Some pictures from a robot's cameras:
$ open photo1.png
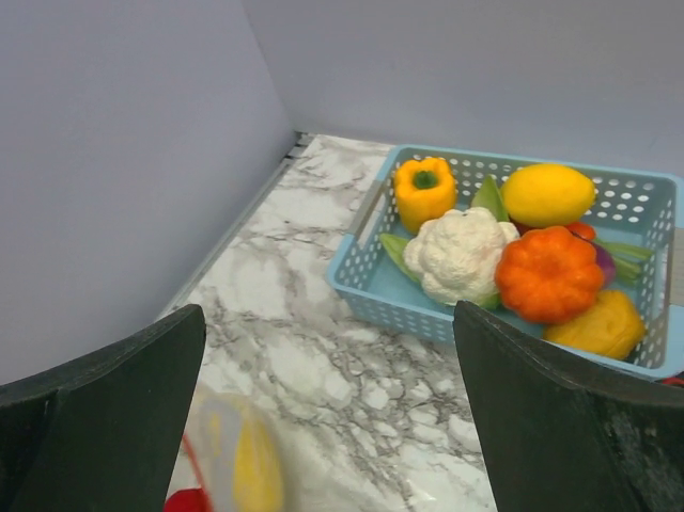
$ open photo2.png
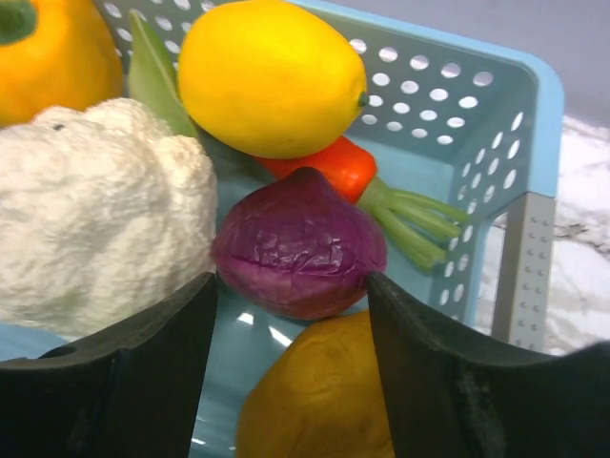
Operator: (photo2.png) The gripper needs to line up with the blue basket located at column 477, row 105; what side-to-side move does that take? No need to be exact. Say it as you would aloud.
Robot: Ninety millimetres right.
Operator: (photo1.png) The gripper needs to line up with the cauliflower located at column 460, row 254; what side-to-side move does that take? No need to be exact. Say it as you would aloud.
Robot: One hundred seventeen millimetres right.
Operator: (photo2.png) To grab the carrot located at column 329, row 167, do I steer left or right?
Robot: Right.
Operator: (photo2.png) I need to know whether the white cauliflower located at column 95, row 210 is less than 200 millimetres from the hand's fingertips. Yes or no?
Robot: Yes.
